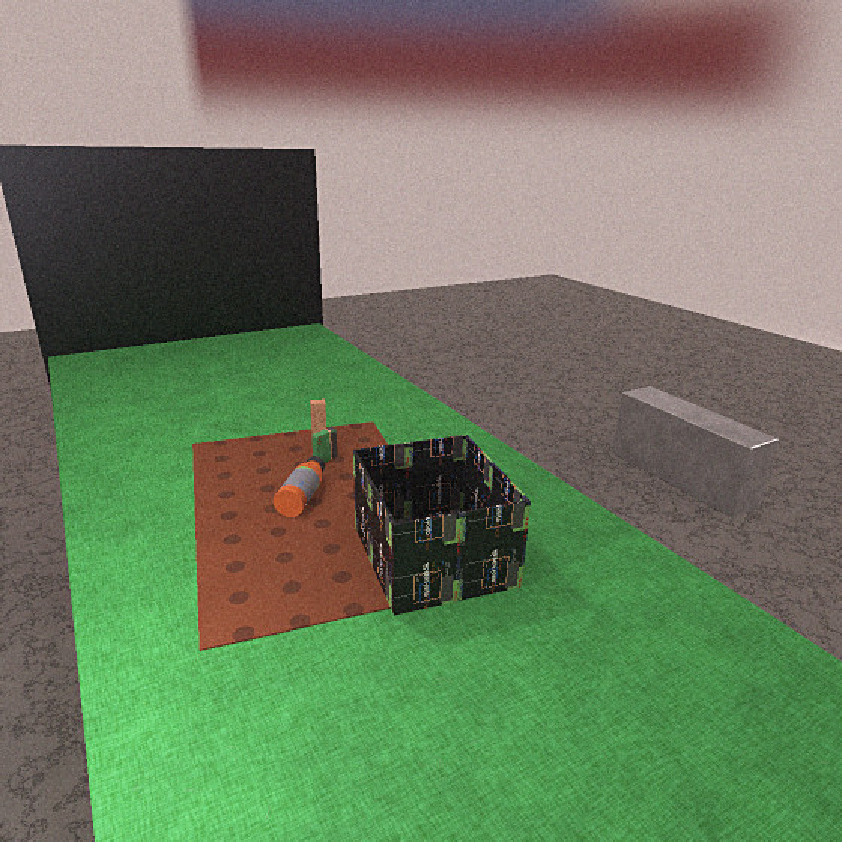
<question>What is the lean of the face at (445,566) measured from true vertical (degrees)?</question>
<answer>0</answer>
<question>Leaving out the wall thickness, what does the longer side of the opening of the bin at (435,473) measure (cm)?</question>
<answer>17.5</answer>
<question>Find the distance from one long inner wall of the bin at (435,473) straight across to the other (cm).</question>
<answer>15.2</answer>
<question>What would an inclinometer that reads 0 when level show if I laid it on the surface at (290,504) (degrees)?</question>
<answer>90</answer>
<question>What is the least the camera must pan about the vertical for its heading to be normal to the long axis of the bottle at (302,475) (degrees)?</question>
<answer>80</answer>
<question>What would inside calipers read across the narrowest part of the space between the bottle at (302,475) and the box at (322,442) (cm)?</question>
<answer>3.4</answer>
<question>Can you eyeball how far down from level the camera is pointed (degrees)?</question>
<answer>24</answer>
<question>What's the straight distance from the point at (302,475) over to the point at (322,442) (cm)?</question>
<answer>11.7</answer>
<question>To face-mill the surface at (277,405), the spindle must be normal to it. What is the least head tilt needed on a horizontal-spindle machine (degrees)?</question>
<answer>90</answer>
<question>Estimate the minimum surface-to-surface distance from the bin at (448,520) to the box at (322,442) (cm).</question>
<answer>18.9</answer>
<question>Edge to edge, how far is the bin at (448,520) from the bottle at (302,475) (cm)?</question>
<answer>7.5</answer>
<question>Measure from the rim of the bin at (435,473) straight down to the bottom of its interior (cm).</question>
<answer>11.6</answer>
